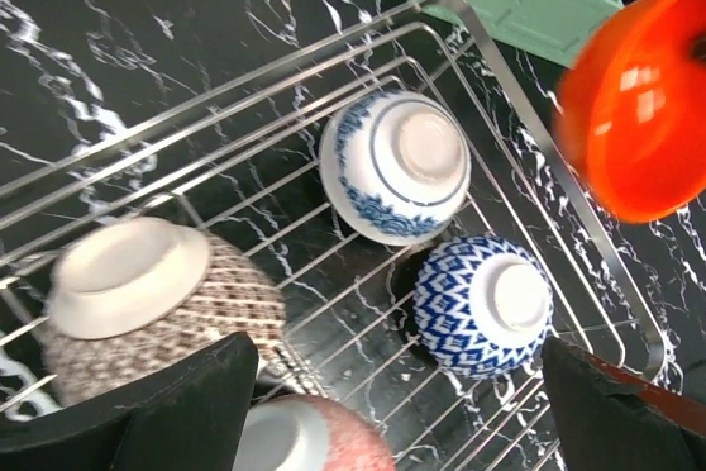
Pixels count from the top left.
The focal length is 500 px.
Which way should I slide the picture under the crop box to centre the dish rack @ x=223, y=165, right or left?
right
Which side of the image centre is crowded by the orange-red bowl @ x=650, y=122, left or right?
right
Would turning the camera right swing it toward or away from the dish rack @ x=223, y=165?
away from
